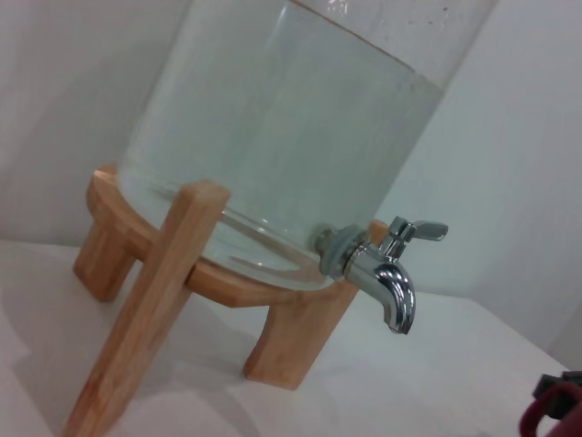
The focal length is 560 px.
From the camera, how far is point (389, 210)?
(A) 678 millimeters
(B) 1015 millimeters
A
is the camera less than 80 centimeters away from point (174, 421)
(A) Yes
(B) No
A
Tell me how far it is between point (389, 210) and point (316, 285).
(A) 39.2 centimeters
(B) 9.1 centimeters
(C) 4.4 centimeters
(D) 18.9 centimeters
A
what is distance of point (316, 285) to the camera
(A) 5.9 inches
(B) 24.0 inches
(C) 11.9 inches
C
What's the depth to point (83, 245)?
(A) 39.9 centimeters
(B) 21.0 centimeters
A
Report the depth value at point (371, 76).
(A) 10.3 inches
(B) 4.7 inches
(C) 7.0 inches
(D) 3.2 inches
A
